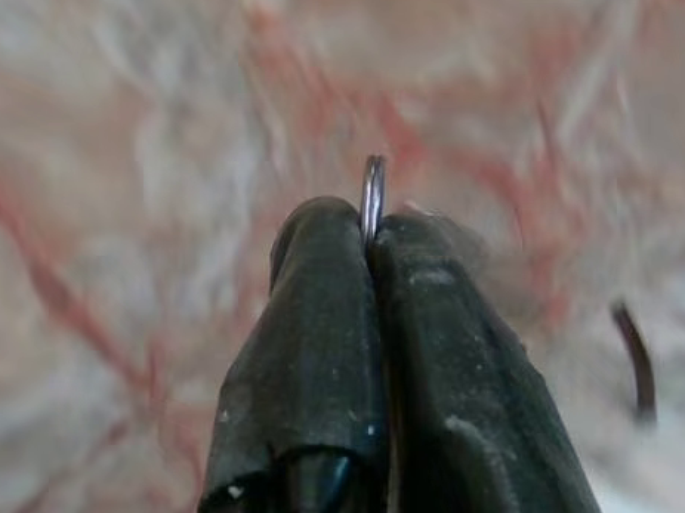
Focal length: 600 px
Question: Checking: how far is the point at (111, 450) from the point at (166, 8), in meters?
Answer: 0.323 meters

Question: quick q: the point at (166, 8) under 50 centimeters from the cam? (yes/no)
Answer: yes

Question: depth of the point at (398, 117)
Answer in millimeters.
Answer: 370 millimeters

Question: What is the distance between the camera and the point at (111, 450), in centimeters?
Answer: 44.4 centimeters

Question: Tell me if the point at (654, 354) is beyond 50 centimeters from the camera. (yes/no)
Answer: yes

